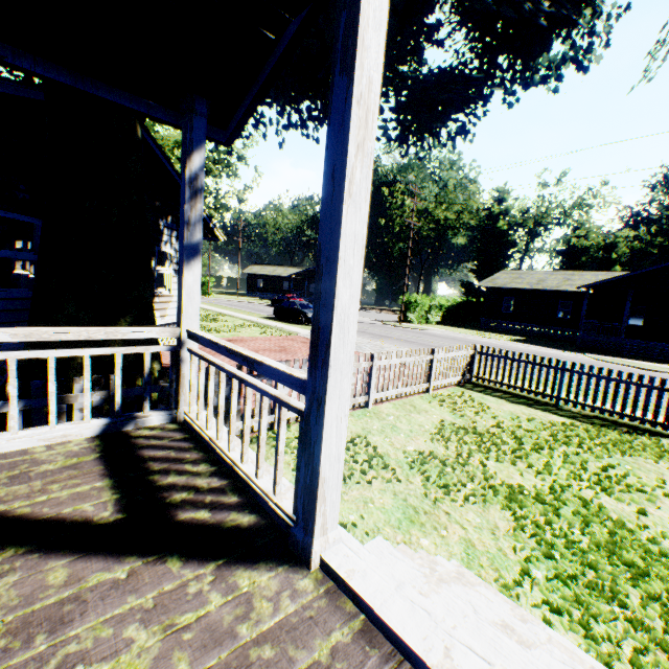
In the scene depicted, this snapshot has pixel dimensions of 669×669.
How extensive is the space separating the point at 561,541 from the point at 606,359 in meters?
20.4

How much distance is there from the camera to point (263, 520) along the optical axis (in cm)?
237

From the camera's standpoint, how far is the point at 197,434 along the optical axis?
353 centimetres

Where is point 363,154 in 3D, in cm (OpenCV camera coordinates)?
(15, -95, 177)

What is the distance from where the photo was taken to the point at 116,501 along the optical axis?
242cm

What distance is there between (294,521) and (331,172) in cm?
215

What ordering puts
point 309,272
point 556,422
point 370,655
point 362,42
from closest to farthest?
point 370,655
point 362,42
point 556,422
point 309,272

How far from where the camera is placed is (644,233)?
176ft

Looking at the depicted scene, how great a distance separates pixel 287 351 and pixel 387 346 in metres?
5.60

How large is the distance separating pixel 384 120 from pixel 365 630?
6.45m

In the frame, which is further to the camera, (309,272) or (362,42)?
(309,272)

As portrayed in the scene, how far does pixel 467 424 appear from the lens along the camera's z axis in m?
7.28

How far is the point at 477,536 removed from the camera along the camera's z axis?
3.82 metres

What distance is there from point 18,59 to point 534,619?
254 inches

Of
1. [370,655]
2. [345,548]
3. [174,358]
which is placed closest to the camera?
[370,655]

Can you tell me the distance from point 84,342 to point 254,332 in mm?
13220

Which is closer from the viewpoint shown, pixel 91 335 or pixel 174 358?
pixel 91 335

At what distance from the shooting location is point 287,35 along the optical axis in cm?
313

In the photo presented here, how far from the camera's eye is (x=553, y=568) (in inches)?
135

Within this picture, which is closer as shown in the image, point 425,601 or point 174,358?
point 425,601

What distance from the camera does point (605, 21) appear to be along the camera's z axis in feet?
23.0

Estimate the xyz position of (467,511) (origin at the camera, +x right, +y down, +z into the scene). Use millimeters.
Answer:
(1700, 2259, 4266)

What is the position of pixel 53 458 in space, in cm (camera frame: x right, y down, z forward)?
(-243, 107, 289)
